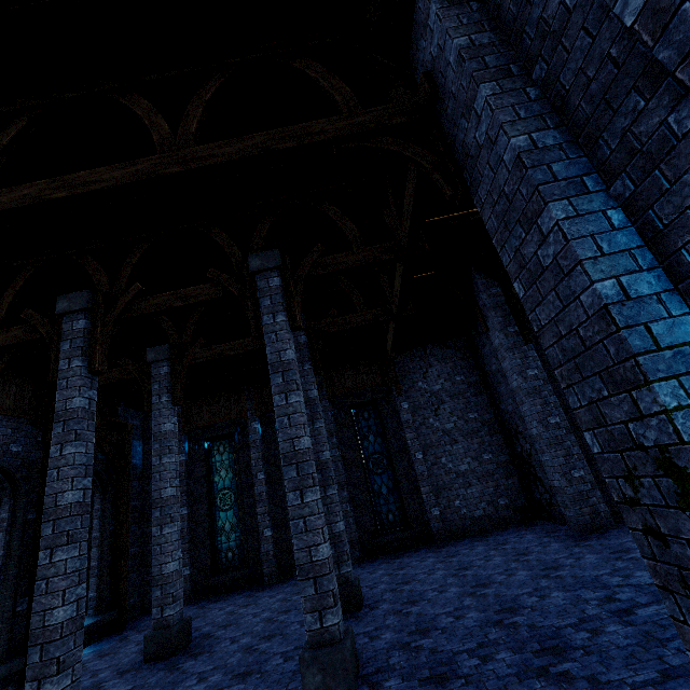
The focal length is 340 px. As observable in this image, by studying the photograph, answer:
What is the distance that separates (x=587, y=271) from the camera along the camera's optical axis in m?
2.55

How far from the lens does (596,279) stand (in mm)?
2516

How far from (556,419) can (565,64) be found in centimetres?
943

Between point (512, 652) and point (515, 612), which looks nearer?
point (512, 652)

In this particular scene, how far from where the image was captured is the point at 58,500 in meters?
5.68

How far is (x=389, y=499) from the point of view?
12.9 meters

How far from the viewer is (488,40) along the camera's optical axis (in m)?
3.61

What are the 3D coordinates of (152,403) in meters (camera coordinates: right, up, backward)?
(-5.25, -1.60, -9.41)

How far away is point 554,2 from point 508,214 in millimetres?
1672

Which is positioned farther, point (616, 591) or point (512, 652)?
point (616, 591)

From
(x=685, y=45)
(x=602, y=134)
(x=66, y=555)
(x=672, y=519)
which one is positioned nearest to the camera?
(x=685, y=45)

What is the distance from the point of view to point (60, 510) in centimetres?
562

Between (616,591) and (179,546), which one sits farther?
(179,546)

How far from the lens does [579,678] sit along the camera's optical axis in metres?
3.78

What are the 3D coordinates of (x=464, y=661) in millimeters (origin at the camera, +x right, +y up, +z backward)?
(1592, -4228, -4609)

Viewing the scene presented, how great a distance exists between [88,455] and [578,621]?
8.32m

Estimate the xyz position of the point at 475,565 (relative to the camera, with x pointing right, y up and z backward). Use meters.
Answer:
(3.25, -5.47, -8.56)

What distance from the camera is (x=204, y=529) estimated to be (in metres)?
12.8

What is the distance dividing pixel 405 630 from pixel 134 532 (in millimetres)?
10793

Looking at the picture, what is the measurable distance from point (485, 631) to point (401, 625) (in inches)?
62.0

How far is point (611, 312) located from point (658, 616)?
504 cm

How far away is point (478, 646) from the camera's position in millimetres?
4895

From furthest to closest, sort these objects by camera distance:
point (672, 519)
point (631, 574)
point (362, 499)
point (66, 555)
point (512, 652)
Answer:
point (362, 499) → point (631, 574) → point (66, 555) → point (512, 652) → point (672, 519)
